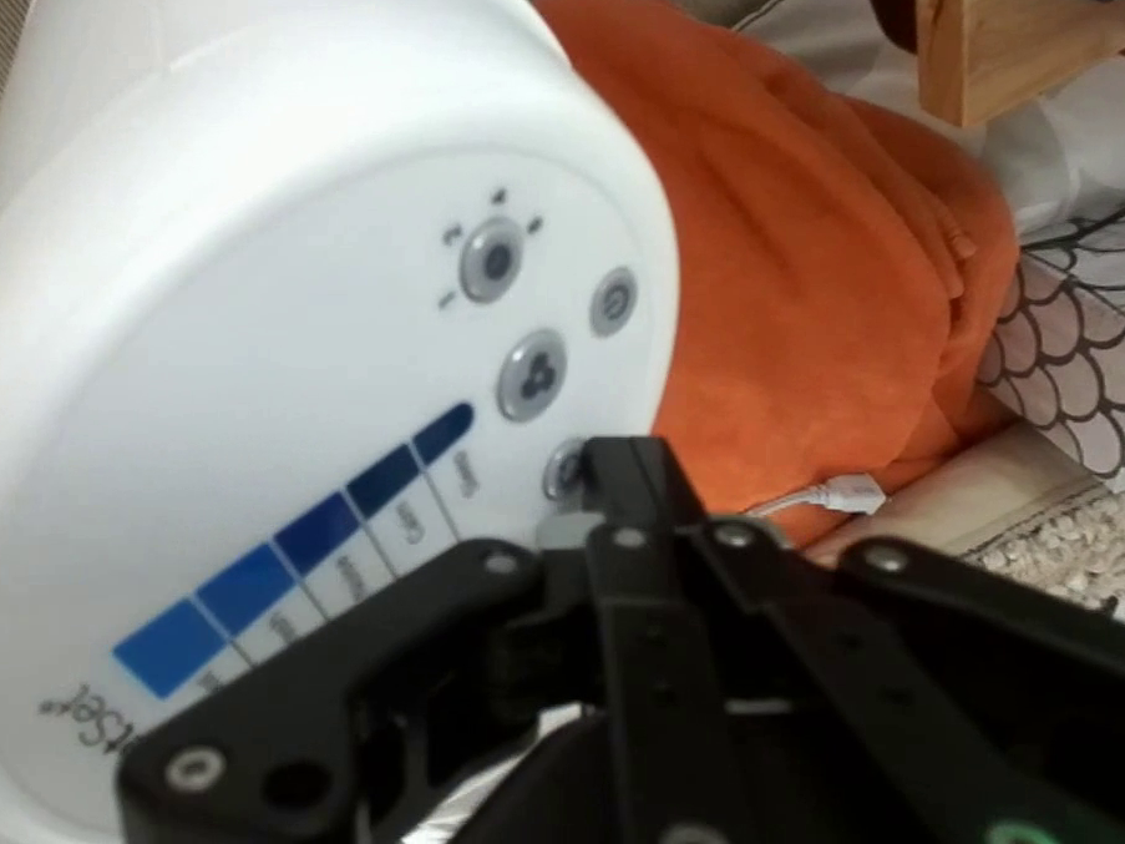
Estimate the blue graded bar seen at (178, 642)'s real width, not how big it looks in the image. Something like 1.2 centimetres.
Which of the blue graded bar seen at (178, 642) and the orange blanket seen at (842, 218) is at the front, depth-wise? The blue graded bar, I think.
